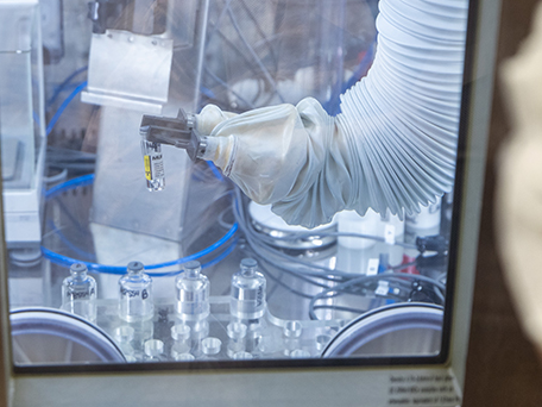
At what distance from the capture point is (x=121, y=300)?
70 centimetres

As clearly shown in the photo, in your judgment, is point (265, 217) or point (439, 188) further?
point (265, 217)

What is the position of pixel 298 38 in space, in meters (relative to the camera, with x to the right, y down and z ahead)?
(0.03, -0.17, 0.60)

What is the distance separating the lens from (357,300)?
0.71 m

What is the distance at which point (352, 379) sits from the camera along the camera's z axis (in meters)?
0.56

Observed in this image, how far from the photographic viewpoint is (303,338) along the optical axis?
65 centimetres

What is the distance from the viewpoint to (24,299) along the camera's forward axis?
58cm

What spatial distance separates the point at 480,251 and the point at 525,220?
0.07m

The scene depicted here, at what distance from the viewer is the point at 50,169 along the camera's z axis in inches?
25.5

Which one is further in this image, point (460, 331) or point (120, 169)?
point (120, 169)

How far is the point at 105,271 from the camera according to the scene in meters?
0.69

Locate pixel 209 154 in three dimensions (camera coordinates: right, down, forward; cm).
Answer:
(-7, -5, 63)

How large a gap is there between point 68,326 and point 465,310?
1.30 ft

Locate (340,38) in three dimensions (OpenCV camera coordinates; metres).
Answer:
(0.07, -0.18, 0.62)

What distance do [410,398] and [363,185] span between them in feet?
0.77

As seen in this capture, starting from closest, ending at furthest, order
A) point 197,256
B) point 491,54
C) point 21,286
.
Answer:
point 491,54, point 21,286, point 197,256

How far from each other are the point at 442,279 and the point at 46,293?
415mm

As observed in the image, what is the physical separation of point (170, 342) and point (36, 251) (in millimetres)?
175

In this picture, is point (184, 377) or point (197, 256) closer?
point (184, 377)

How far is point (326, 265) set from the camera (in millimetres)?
779

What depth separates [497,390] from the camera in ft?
1.77

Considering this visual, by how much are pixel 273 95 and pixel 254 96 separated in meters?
0.02

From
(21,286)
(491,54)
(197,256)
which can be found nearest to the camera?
(491,54)
